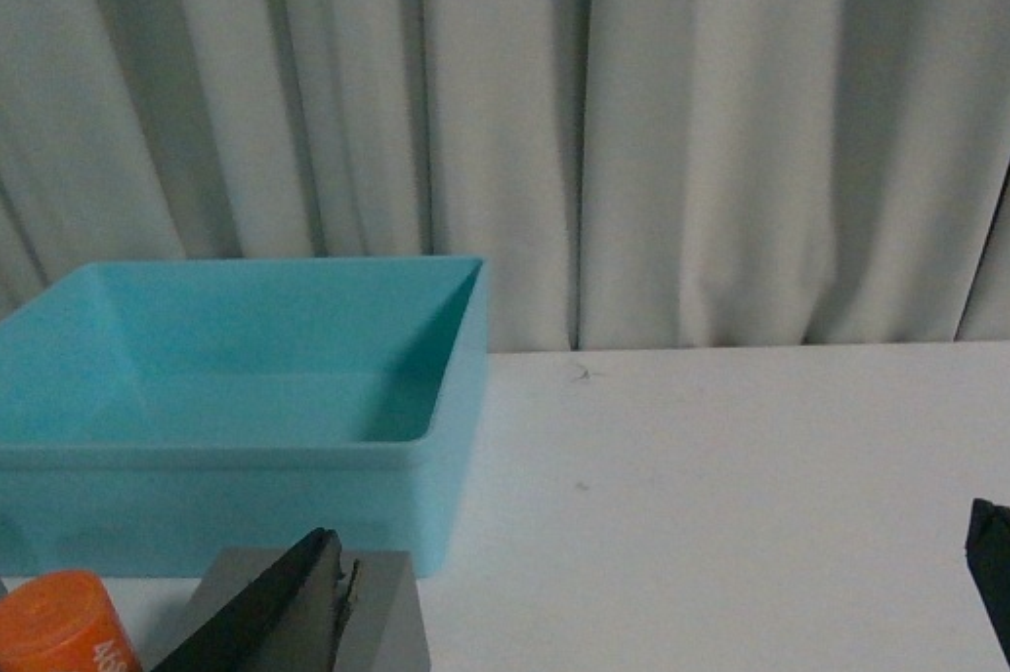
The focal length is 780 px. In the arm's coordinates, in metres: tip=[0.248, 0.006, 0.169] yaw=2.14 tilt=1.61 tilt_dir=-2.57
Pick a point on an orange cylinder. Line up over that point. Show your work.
Orange cylinder: pixel (55, 639)
Going straight down, the gripper lands: below the image
Gap right in the image ≈ -0.223 m
Gap up in the image ≈ 0.150 m
Image right, in the arm's axes = (cos(yaw), sin(yaw)) = (cos(2.14), sin(2.14)) = (-0.539, 0.842)
Image up, in the arm's axes = (-sin(yaw), cos(yaw)) = (-0.842, -0.539)
Move = gap right * image right + gap up * image up = -0.223 * (-0.539, 0.842) + 0.150 * (-0.842, -0.539) = (-0.006, -0.269) m
Goal = tip + move = (0.248, 0.006) + (-0.006, -0.269) = (0.242, -0.263) m
Distance to move = sqrt((-0.006)^2 + (-0.269)^2) = 0.269 m
Already lined up (within 0.02 m)? 0.269 >= 0.02, so no
